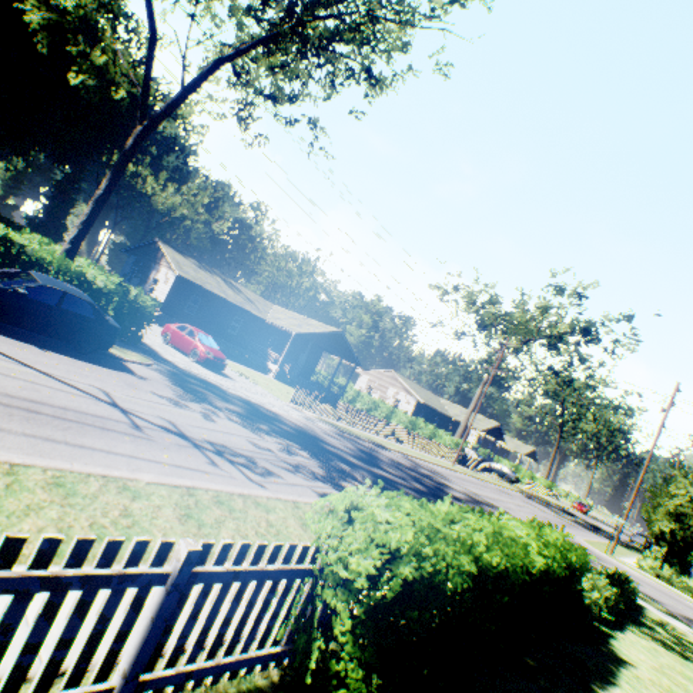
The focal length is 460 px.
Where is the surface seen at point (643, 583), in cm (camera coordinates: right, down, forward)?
(1501, 1202, 2599)

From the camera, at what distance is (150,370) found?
15.9m

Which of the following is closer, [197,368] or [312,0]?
[312,0]

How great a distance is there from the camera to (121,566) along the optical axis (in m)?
2.89

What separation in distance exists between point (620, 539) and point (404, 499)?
62316 millimetres

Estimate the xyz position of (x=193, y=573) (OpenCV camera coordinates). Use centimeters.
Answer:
(-111, 162, 329)

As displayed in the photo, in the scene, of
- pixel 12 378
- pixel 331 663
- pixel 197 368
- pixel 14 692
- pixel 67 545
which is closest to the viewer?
pixel 14 692

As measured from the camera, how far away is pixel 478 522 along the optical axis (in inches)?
278

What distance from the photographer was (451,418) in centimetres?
7236

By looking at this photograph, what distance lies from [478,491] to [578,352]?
2484 cm

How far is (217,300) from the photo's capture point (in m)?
39.1

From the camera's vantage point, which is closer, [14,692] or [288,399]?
[14,692]

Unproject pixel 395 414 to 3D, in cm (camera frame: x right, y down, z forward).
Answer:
(504, 713, 5068)

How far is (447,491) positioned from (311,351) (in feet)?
93.6

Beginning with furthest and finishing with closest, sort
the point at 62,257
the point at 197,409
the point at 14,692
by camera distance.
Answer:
the point at 62,257 → the point at 197,409 → the point at 14,692

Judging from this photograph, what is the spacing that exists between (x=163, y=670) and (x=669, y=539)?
3564cm

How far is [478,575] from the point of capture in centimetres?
595

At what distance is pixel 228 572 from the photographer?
3563mm

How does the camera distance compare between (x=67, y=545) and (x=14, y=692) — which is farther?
(x=67, y=545)

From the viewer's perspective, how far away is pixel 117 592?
115 inches

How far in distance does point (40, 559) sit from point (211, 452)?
7.95 m

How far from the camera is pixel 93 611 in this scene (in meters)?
3.86

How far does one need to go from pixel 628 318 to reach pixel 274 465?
42.4 meters
